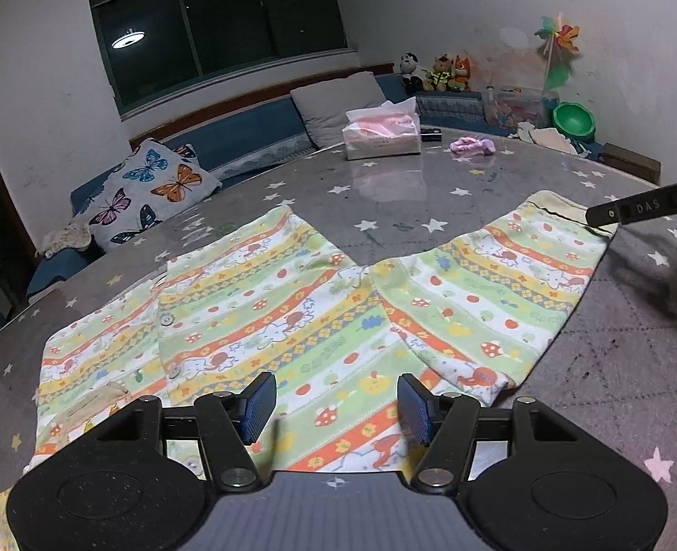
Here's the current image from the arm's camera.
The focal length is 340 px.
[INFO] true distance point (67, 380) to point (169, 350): 12.8 cm
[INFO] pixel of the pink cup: Not in frame
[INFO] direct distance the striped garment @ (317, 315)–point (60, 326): 35.6 cm
